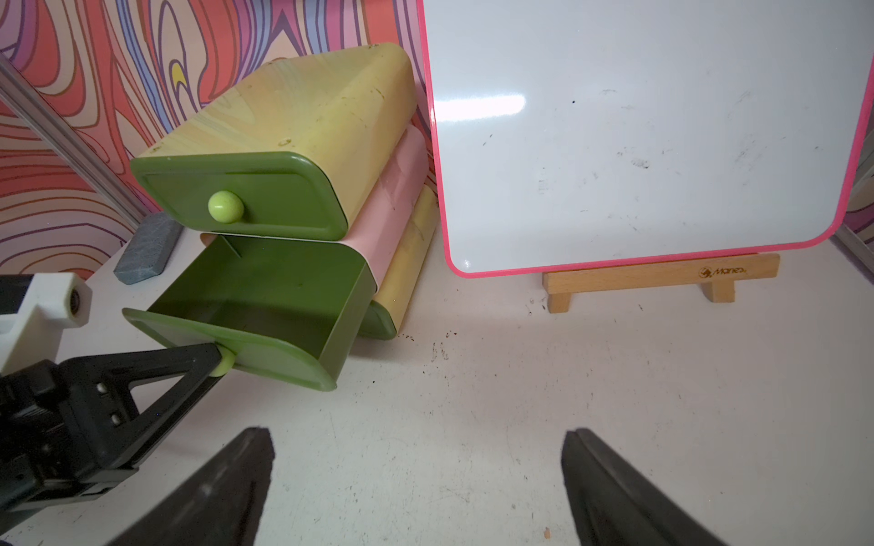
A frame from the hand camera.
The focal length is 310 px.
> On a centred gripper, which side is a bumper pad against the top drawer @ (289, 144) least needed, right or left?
right
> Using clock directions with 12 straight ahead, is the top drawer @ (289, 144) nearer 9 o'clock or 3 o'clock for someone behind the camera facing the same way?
9 o'clock
